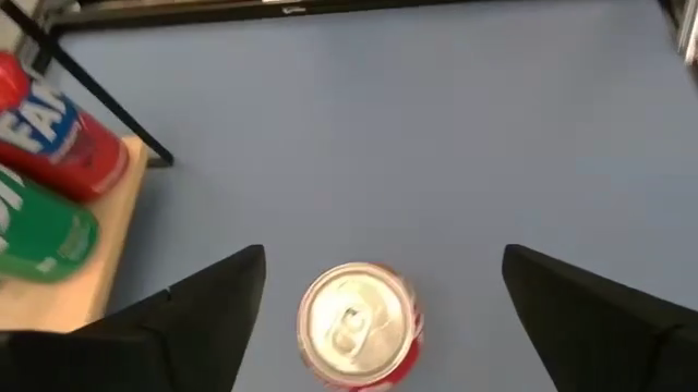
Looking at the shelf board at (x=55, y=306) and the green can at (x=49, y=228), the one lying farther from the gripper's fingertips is the shelf board.
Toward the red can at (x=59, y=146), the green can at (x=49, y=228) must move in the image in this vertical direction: up.
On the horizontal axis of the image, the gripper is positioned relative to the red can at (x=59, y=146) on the right.
